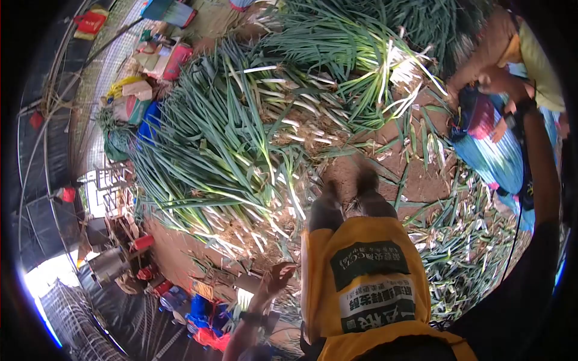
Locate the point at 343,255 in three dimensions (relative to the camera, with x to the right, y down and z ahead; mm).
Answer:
(152, 220, 507)

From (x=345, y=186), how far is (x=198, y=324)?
2.071 metres

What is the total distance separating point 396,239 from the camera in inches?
19.63

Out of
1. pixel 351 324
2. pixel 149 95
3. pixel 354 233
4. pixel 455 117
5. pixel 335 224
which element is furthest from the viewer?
pixel 149 95

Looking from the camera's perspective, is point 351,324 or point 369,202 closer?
point 351,324

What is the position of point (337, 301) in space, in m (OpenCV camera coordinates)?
(0.108, 0.288, 0.366)

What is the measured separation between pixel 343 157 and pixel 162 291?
8.848 ft

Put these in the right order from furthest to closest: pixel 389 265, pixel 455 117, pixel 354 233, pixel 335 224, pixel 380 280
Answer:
pixel 455 117
pixel 335 224
pixel 354 233
pixel 389 265
pixel 380 280

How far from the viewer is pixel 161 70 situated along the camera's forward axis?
43.83 inches

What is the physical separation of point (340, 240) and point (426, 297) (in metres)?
0.330

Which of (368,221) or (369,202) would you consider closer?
(368,221)

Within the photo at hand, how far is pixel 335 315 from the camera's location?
329mm

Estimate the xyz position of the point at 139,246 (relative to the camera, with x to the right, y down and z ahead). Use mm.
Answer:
(-2081, 884, 1769)

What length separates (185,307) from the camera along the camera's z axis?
5.704 ft

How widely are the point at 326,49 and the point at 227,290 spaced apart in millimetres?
2276

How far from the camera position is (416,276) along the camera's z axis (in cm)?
35.2

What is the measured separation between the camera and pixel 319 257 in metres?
0.521

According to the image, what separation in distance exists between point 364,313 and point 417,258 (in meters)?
0.253

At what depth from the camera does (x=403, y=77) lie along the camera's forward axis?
2.576 feet

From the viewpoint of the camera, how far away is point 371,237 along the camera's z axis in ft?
1.742

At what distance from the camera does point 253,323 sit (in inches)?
13.52

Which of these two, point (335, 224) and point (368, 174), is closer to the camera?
point (335, 224)

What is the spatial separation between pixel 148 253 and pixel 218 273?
1307mm
